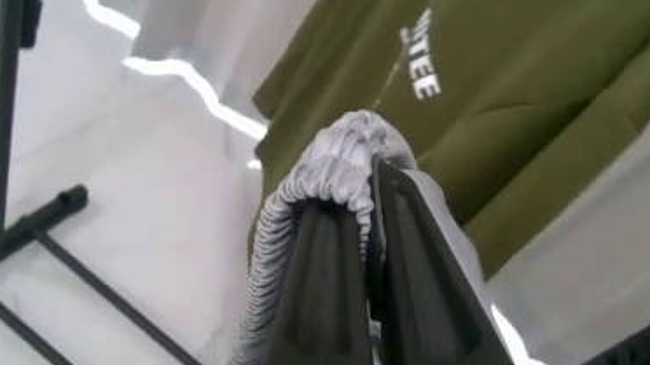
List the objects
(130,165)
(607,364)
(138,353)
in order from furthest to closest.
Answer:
(130,165) > (138,353) > (607,364)

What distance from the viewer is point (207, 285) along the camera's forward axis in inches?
43.11

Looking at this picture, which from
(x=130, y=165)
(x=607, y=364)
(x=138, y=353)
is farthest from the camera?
(x=130, y=165)

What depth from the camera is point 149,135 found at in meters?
1.283

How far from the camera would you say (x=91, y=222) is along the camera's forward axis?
3.515ft

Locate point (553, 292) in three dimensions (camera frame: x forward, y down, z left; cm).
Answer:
(122.4, 23.8, -49.2)

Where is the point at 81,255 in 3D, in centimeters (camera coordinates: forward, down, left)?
(101.7, 13.4, 44.6)

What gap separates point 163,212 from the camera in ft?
3.814

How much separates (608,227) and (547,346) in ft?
1.163

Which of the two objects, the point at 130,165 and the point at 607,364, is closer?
the point at 607,364

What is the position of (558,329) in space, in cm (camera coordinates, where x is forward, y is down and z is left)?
(125.8, 32.7, -51.9)

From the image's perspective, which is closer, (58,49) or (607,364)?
(607,364)

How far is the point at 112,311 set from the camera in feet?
3.192

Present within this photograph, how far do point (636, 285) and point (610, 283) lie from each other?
0.154 ft

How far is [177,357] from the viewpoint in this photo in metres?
0.968

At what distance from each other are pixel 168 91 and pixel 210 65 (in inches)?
4.85

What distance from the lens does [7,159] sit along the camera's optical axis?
0.787 m

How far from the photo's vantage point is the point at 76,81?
1284mm

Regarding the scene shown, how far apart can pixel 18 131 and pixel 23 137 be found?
0.016 m

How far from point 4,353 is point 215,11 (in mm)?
861

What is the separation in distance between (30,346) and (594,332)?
1106 millimetres

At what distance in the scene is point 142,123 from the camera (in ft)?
4.253
